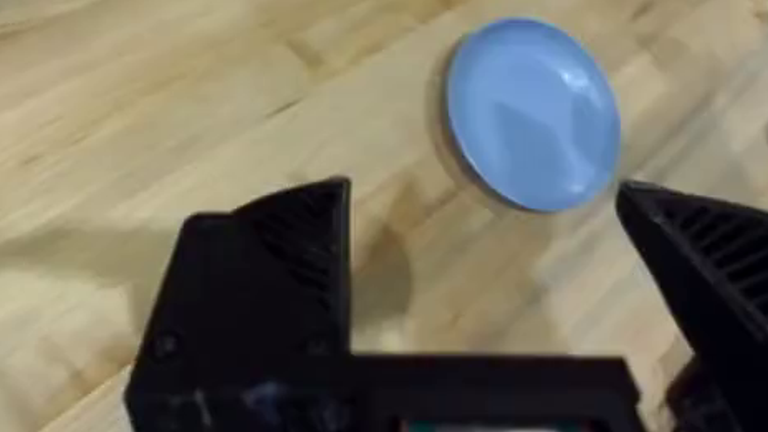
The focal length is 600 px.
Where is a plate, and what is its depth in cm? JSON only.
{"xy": [533, 120], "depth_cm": 54.5}
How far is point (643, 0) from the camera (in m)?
0.637
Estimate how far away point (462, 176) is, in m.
0.510
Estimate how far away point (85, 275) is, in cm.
39.2
